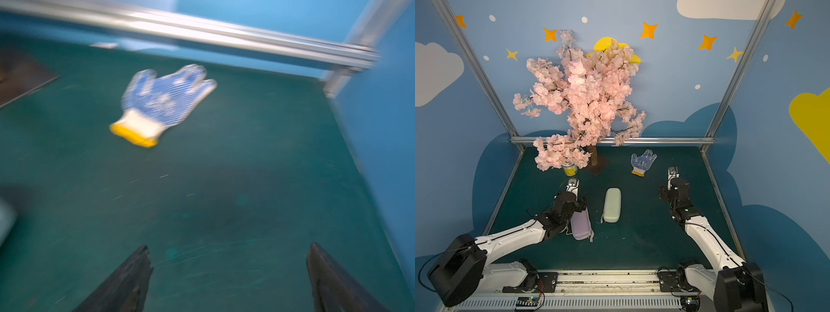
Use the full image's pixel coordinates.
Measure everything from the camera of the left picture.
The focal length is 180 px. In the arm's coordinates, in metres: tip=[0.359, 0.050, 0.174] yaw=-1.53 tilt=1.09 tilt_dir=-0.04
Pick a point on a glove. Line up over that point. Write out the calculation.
Glove: pixel (161, 104)
Spot straight below the gripper: (205, 279)
Gap right in the picture ~ -0.101 m
Gap up in the picture ~ 0.256 m
Picture right, in the arm's axes = (cos(yaw), sin(yaw)) = (cos(-1.53), sin(-1.53)) = (0.041, -0.999)
Picture up, in the arm's axes = (-sin(yaw), cos(yaw)) = (0.999, 0.041)
Move = gap right * picture right + gap up * picture up = -0.101 * (0.041, -0.999) + 0.256 * (0.999, 0.041) = (0.252, 0.111) m
Target = tip + move = (0.359, 0.050) + (0.252, 0.111) = (0.611, 0.161) m
Length of the move = sqrt(0.252**2 + 0.111**2) = 0.275 m
Lined up before the move (within 0.02 m)? 0.275 >= 0.02, so no
